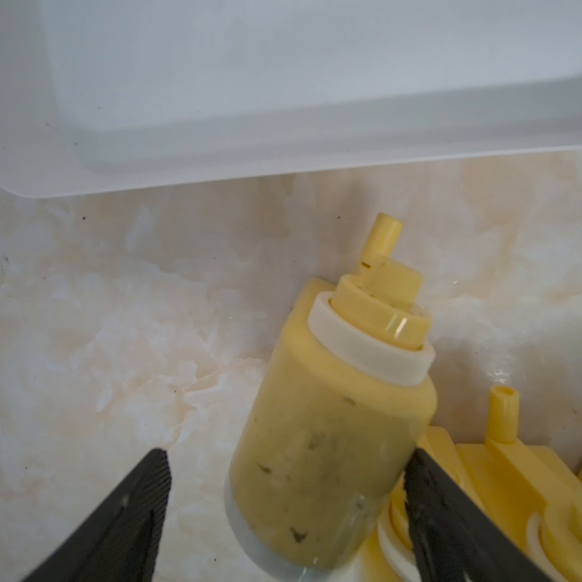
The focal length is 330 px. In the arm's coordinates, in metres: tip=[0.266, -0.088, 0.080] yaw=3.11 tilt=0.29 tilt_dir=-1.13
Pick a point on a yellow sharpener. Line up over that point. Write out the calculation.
Yellow sharpener: at (330, 413)
Going straight down, the gripper lands at: (288, 468)
Gap right in the image ≈ 0.012 m
Gap up in the image ≈ 0.024 m
Image right, in the arm's axes = (cos(yaw), sin(yaw)) = (cos(3.11), sin(3.11)) = (-1.000, 0.032)
Image up, in the arm's axes = (-sin(yaw), cos(yaw)) = (-0.032, -1.000)
Move = gap right · image right + gap up · image up = 0.012 · (-1.000, 0.032) + 0.024 · (-0.032, -1.000) = (-0.013, -0.024) m
Goal = tip + move = (0.266, -0.088) + (-0.013, -0.024) = (0.253, -0.112) m
Length of the move = √((-0.013)² + (-0.024)²) = 0.027 m
Lined up before moving (within 0.02 m)? 0.027 ≥ 0.02, so no
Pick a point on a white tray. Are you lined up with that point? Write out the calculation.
White tray: at (279, 100)
Going straight down, the gripper lands at: (288, 468)
Gap right in the image ≈ -0.013 m
Gap up in the image ≈ 0.112 m
Image right, in the arm's axes = (cos(yaw), sin(yaw)) = (cos(3.11), sin(3.11)) = (-1.000, 0.032)
Image up, in the arm's axes = (-sin(yaw), cos(yaw)) = (-0.032, -1.000)
Move = gap right · image right + gap up · image up = -0.013 · (-1.000, 0.032) + 0.112 · (-0.032, -1.000) = (0.009, -0.112) m
Goal = tip + move = (0.266, -0.088) + (0.009, -0.112) = (0.275, -0.200) m
Length of the move = √(0.009² + (-0.112)²) = 0.112 m
Lined up (within 0.02 m)? 0.112 ≥ 0.02, so no
